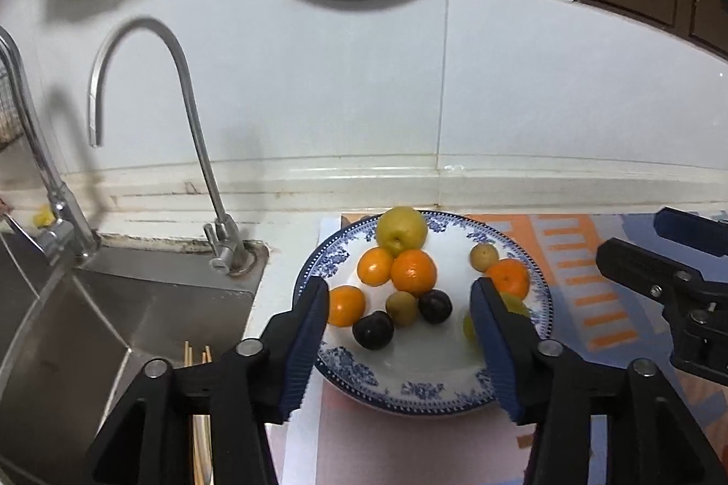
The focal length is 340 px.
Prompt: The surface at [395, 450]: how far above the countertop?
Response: It's 0.0 cm up.

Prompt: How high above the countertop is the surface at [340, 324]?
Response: Its height is 1.6 cm.

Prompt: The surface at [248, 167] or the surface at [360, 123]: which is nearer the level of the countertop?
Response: It's the surface at [248, 167].

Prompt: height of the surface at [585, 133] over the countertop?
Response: It's 9.2 cm up.

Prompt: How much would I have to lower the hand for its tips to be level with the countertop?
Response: The tips are 12.6 cm up.

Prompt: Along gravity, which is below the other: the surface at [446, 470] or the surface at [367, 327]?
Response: The surface at [446, 470] is lower.

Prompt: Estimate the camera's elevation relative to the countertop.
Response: It's 22.9 cm up.

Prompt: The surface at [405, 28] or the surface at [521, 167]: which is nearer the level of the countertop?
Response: It's the surface at [521, 167].

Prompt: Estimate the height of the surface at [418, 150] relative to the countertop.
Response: Its height is 6.5 cm.

